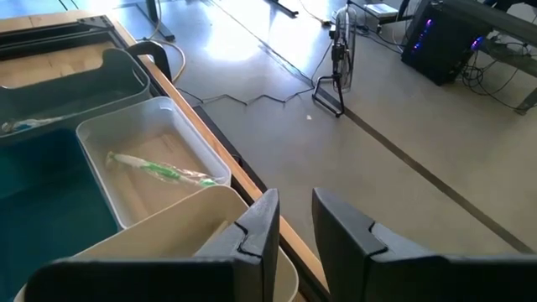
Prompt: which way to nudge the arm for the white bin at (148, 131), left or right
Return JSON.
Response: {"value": "left"}

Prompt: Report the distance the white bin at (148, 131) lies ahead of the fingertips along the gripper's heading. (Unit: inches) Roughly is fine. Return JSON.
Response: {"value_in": 12}

